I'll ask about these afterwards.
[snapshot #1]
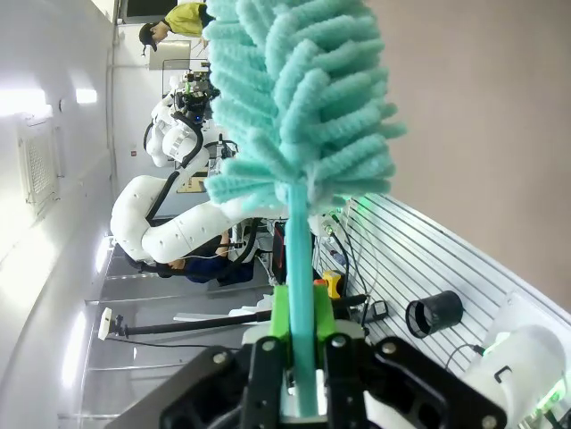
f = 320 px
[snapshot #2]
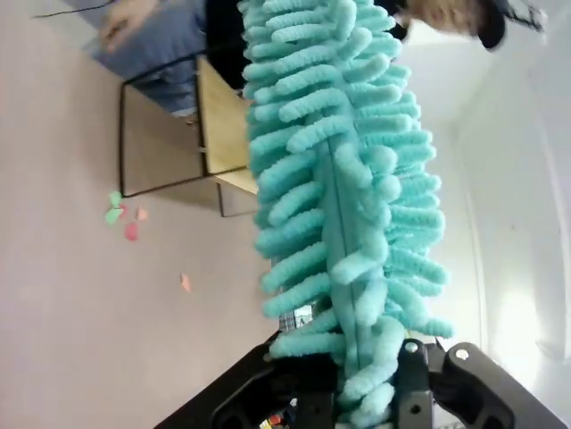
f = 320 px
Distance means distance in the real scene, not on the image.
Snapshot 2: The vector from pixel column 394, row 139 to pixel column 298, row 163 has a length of 3.6 cm.
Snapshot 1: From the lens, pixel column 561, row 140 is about 25.9 cm away.
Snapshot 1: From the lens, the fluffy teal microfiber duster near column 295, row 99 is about 11.2 cm away.
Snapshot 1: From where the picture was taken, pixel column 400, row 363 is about 9.1 cm away.
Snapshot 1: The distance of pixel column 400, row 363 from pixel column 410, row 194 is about 47.8 cm.
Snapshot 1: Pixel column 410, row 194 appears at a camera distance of 52.8 cm.
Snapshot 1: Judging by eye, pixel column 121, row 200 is 89.3 cm from the camera.
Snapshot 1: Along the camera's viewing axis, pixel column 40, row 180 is 225.0 cm out.
